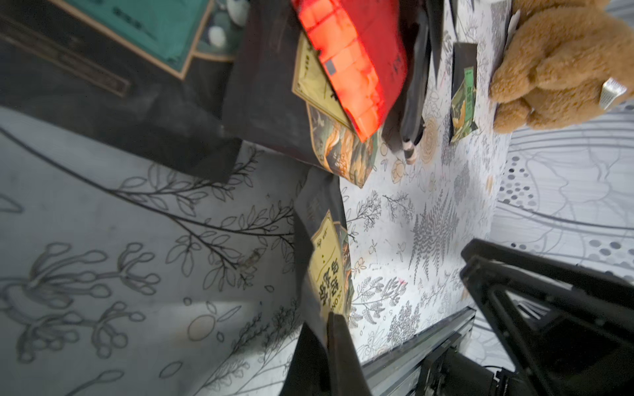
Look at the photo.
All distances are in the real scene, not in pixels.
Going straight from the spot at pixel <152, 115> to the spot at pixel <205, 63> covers 1.9 cm.
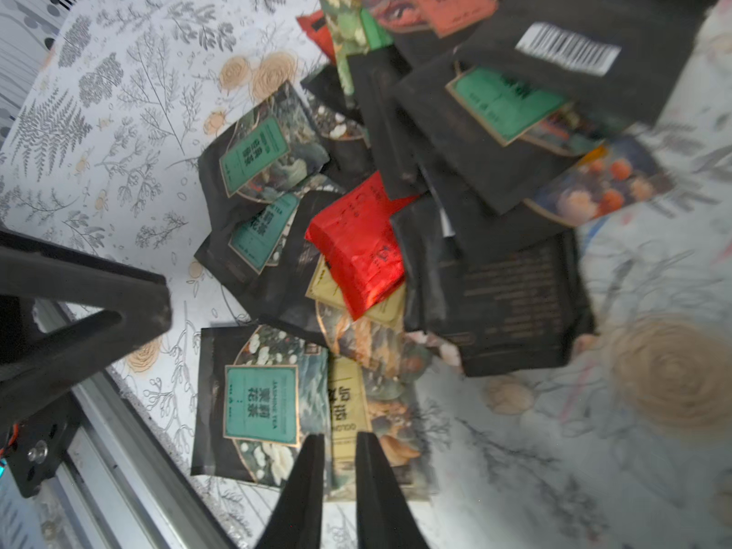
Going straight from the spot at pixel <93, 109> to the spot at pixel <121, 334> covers 31.4 cm.
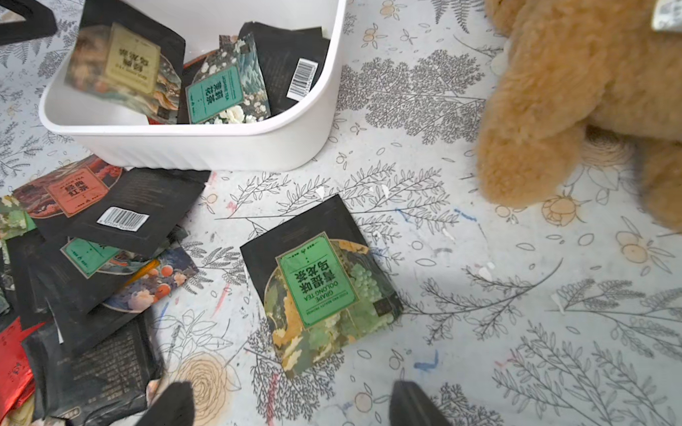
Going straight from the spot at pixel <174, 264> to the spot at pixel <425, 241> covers 17.4 cm.
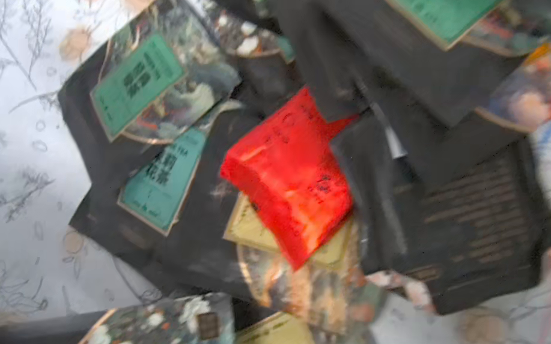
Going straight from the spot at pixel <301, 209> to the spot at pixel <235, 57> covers 8.5 cm.
